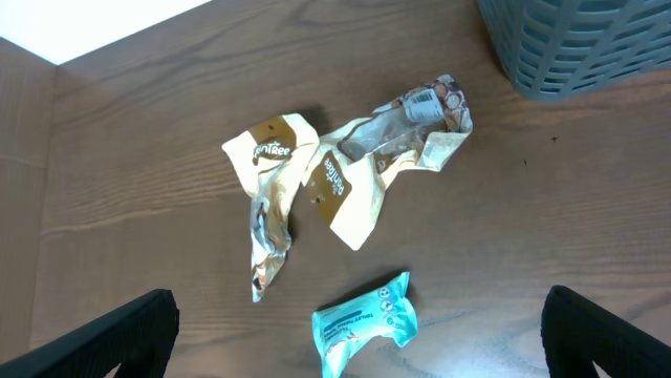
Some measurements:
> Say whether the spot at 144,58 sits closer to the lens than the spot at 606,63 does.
nope
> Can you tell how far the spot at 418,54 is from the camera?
17.1 inches
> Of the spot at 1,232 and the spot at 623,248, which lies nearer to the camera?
the spot at 623,248
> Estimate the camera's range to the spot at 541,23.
9.3 inches
